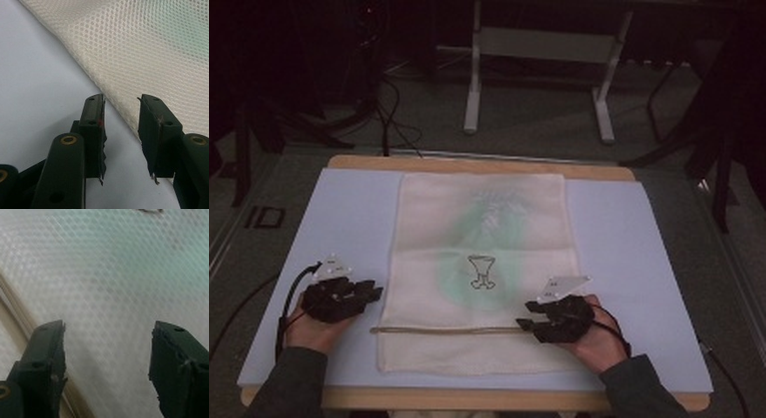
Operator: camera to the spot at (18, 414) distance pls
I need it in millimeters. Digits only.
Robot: 60
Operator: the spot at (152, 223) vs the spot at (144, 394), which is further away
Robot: spot at (152, 223)
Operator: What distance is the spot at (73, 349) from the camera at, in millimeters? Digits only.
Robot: 130
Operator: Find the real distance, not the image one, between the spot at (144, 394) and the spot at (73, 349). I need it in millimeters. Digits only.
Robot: 36
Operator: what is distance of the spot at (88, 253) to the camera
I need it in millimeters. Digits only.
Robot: 147
